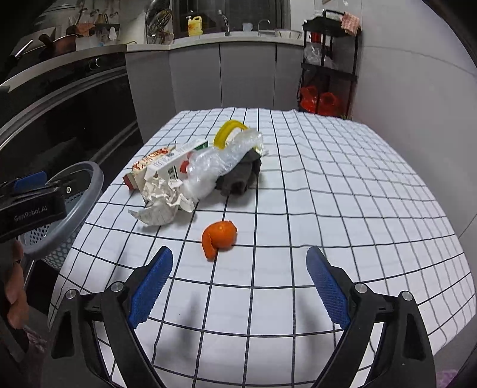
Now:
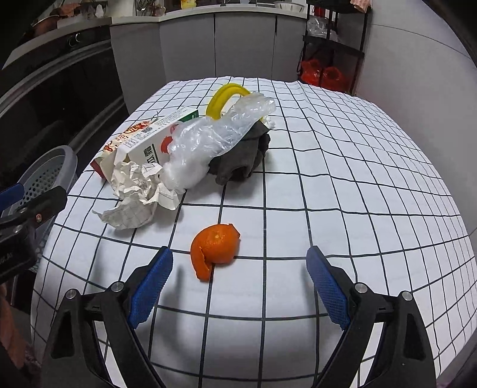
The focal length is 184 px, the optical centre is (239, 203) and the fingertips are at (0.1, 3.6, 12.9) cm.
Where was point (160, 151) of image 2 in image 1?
[179, 171]
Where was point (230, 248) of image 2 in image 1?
[230, 237]
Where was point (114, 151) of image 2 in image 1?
[143, 169]
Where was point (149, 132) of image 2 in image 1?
[171, 156]
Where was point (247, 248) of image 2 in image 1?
[242, 239]
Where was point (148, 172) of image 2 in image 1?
[173, 184]
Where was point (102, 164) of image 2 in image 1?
[136, 178]
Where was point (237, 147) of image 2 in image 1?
[235, 169]
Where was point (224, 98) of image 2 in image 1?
[228, 131]
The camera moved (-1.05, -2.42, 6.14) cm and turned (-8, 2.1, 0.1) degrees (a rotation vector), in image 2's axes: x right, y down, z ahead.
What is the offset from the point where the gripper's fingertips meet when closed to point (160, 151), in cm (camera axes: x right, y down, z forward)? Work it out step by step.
Same point in image 1: (179, 171)
Lens distortion: small
Without the rotation = (179, 171) rotated by (8, -2.1, -0.1) degrees = (169, 143)
Parallax in x = 169 - 160 = 9 px, too small to triangulate
Estimated depth ≈ 17.4 cm
Right of the camera ≈ -8.3 cm
Down from the camera ≈ -5.4 cm
Offset = (right, down, depth) - fingertips = (-8.3, -5.4, 17.4) - (0.1, 3.6, 12.9) = (-8.4, -9.0, 4.5) cm
Between the fingers? no
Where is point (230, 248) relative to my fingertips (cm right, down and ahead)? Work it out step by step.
Same point in image 1: (230, 237)
Lens distortion: small
Without the rotation = (230, 237) rotated by (8, -2.1, -0.1) degrees = (223, 211)
Parallax in y = 211 - 248 = -37 px
Pixels from centre = 211 - 203 = 8 px
Depth = (focal length × move down - pixels from centre × move ahead) / parallax = (184 × (-2.42) - 8 × 6.14) / (-37) = (-445.28 - 49.12) / (-37) = -494.4 / (-37) = 13.4 cm
Right of the camera = (x - centre x) × depth / focal length = (230 - 239) × 13.4 / 184 = -0.7 cm
Down from the camera = (y - centre y) × depth / focal length = (248 - 203) × 13.4 / 184 = 3.3 cm
Offset = (right, down, depth) - fingertips = (-0.7, 3.3, 13.4) - (0.1, 3.6, 12.9) = (-0.8, -0.3, 0.5) cm
Between the fingers? maybe
